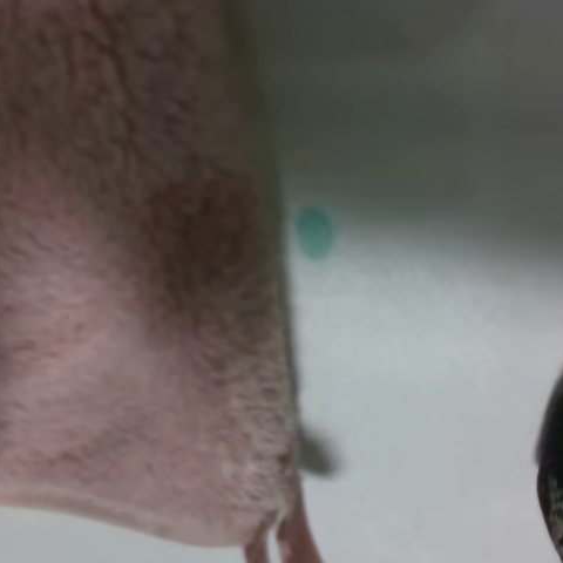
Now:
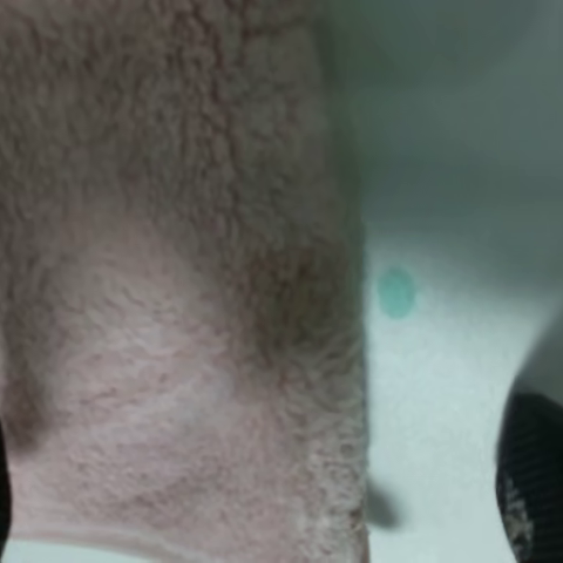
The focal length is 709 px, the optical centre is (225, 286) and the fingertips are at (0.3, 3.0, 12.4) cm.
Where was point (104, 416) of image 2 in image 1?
[23, 371]
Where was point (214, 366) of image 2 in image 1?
[126, 311]
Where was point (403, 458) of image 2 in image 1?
[333, 404]
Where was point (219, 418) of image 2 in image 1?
[137, 365]
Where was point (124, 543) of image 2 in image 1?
[55, 501]
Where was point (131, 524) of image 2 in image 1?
[60, 481]
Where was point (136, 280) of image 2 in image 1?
[41, 224]
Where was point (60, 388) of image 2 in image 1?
out of view
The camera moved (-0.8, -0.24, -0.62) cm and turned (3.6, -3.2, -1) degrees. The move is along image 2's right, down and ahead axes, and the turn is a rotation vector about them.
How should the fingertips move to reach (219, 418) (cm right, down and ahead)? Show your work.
In image 1: (137, 365)
Lens distortion: small
With the camera's turn undone = (137, 365) rotated by (-3.6, 3.2, 1) degrees = (175, 409)
Parallax in x = 175 - 219 = -44 px
Pixels from centre = 175 - 225 = -50 px
Depth = (focal length · move right - pixels from centre · move ahead) / parallax = (709 · (-0.8) - (-50) · (-0.62)) / (-44) = (-567.2 - 31) / (-44) = -598.2 / (-44) = 13.6 cm
Right of the camera = (x - centre x) · depth / focal length = (219 - 225) · 13.6 / 709 = -0.1 cm
Down from the camera = (y - centre y) · depth / focal length = (418 - 286) · 13.6 / 709 = 2.5 cm
From the fingertips = (right, down, depth) - fingertips = (-0.1, 2.5, 13.6) - (0.3, 3.0, 12.4) = (-0.4, -0.5, 1.2) cm
Would the fingertips close on that exact spot? maybe
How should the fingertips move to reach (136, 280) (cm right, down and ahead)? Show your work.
In image 1: (41, 224)
Lens distortion: small
With the camera's turn undone = (41, 224) rotated by (-3.6, 3.2, 1) degrees = (84, 266)
Parallax in x = 84 - 136 = -52 px
Pixels from centre = 84 - 225 = -141 px
Depth = (focal length · move right - pixels from centre · move ahead) / parallax = (709 · (-0.8) - (-141) · (-0.62)) / (-52) = (-567.2 - 87.42) / (-52) = -654.62 / (-52) = 12.6 cm
Right of the camera = (x - centre x) · depth / focal length = (136 - 225) · 12.6 / 709 = -1.6 cm
Down from the camera = (y - centre y) · depth / focal length = (280 - 286) · 12.6 / 709 = -0.1 cm
From the fingertips = (right, down, depth) - fingertips = (-1.6, -0.1, 12.6) - (0.3, 3.0, 12.4) = (-1.9, -3.1, 0.2) cm
Would the fingertips close on that exact spot? no
